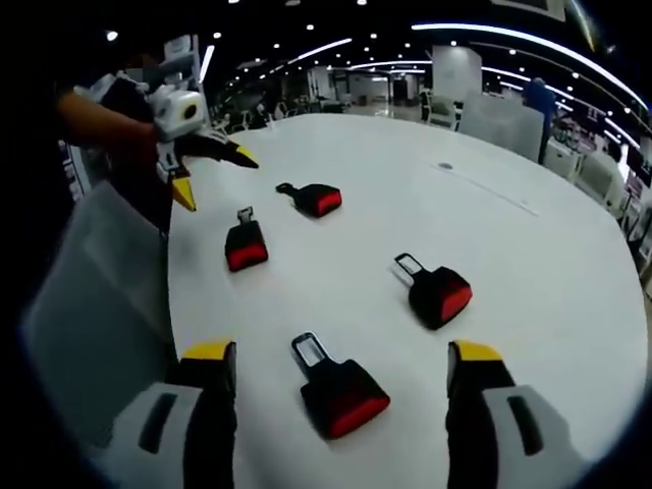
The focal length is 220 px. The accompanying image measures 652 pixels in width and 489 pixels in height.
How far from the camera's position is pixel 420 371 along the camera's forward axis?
14.3 centimetres

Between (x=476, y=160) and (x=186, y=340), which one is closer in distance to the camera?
(x=186, y=340)

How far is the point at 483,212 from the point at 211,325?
0.422m

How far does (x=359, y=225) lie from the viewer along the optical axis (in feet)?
0.962

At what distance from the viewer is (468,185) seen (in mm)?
369

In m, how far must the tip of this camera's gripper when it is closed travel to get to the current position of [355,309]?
0.073

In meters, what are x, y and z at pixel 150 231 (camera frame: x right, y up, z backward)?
(-0.342, 0.033, -0.294)

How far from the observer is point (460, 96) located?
324.7 centimetres

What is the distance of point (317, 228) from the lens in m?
0.296

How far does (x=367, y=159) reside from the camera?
50.0 cm

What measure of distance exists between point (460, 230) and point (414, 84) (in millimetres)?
6178

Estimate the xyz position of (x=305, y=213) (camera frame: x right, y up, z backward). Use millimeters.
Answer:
(-43, 56, -329)

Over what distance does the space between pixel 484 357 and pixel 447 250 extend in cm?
19.0

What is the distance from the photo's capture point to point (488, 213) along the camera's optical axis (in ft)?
0.964

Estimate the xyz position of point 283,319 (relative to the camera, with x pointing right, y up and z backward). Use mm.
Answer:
(-47, -67, -194)

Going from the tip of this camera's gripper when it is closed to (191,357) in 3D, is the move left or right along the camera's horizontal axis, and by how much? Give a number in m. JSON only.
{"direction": "left", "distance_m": 0.073}

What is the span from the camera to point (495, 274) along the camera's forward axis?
0.660ft

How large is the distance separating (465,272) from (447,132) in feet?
2.947

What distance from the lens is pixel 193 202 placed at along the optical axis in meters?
0.214

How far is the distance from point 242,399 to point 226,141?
1.100ft

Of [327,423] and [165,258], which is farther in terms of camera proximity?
[165,258]

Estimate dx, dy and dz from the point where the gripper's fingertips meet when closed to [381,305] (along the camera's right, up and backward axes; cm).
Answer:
(4.2, 0.9, -7.1)

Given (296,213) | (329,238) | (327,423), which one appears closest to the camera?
(327,423)

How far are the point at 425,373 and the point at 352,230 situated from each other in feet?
0.646

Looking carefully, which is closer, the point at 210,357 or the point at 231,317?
the point at 210,357

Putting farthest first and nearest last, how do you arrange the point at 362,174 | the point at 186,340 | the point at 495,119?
the point at 495,119 → the point at 362,174 → the point at 186,340

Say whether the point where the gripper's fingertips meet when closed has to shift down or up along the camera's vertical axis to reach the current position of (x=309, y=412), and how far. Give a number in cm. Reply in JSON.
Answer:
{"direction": "down", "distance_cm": 6.1}
